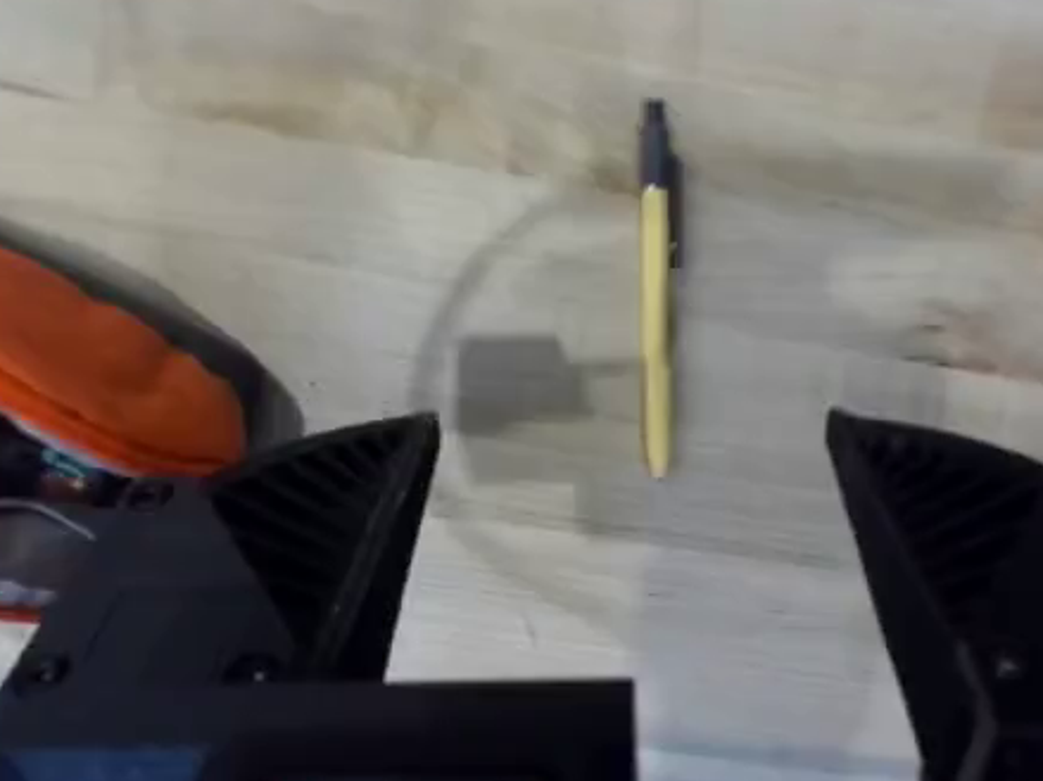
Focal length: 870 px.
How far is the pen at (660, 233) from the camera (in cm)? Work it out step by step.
Actual span ≈ 14.5 cm
Edges: (660, 100), (660, 475)
Apparent span = 475 - 100 = 375 px
Depth = focal length × actual span / apparent span = 870 × 14.5 / 375 = 33.6 cm
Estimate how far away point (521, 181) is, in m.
0.336
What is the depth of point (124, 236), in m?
0.329
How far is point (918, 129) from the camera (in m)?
0.342
